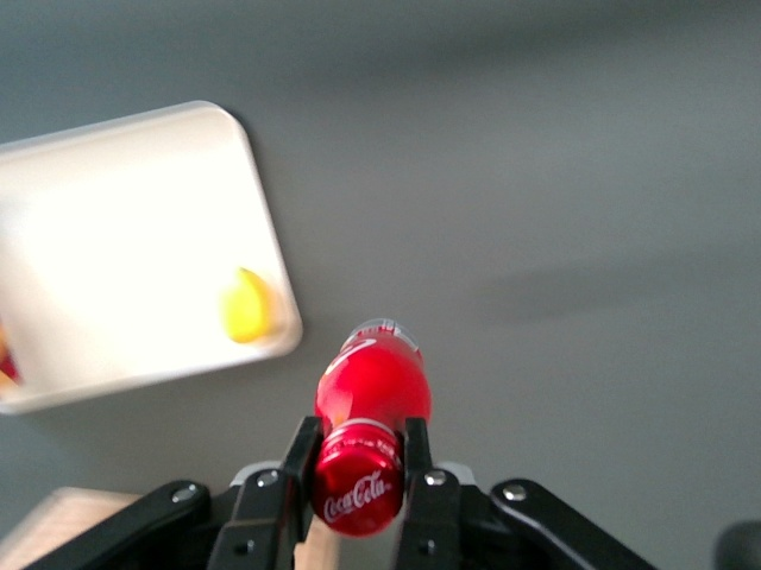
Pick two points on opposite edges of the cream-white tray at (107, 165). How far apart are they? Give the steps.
Real size ≈ 27.4 cm
Opposite edges: (96, 124), (155, 383)
Apparent size = √((155 - 96)² + (383 - 124)²) = 266 px
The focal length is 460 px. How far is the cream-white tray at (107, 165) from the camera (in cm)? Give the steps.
Depth = focal length × real size / apparent size = 460 × 27.4 / 266 = 47.4 cm
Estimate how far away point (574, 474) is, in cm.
55.4
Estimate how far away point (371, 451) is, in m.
0.121
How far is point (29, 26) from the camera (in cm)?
41.9
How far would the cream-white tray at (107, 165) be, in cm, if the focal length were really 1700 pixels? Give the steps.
Depth = focal length × real size / apparent size = 1700 × 27.4 / 266 = 175.1 cm
